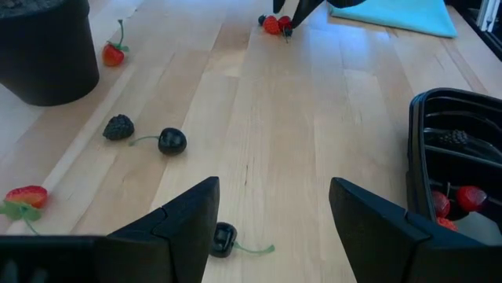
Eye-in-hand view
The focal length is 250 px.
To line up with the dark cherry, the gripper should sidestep left.
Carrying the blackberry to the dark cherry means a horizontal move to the right in the frame.
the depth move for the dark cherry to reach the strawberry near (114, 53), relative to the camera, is farther
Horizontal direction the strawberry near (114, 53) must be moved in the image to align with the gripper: right.
